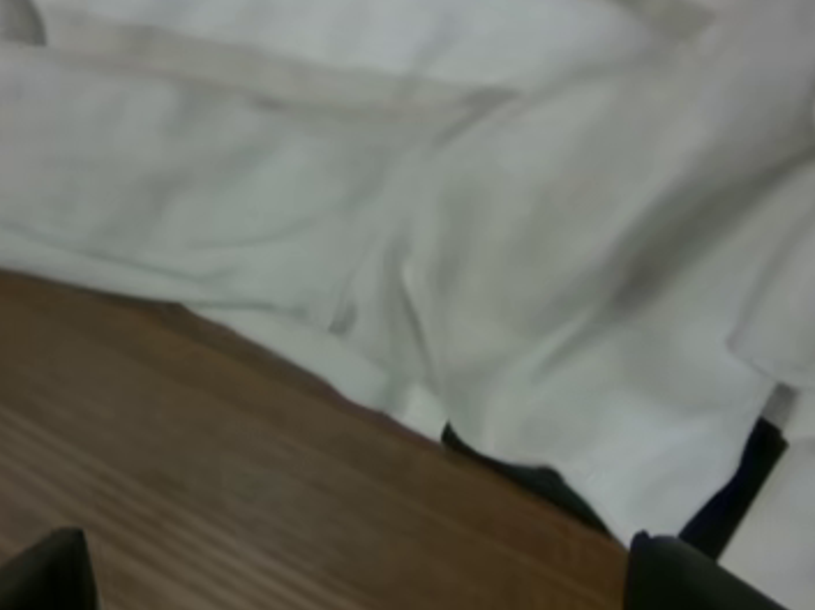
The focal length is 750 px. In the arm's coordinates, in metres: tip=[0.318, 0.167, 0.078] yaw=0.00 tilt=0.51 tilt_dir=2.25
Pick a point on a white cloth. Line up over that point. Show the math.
White cloth: pixel (571, 179)
Going straight down, the gripper lands at: (498, 428)
Error right in the picture ≈ 0.016 m
Error up in the picture ≈ 0.058 m
Picture right, in the arm's axes = (cos(yaw), sin(yaw)) = (cos(0.00), sin(0.00)) = (1.000, 0.000)
Picture up, in the arm's axes = (-sin(yaw), cos(yaw)) = (0.000, 1.000)
Move = error right × picture right + error up × picture up = 0.016 × (1.000, 0.000) + 0.058 × (0.000, 1.000) = (0.016, 0.058) m
Target = tip + move = (0.318, 0.167) + (0.016, 0.058) = (0.334, 0.225) m
Distance to move = √(0.016² + 0.058²) = 0.060 m
Lined up already (within 0.02 m)? 0.060 ≥ 0.02, so no
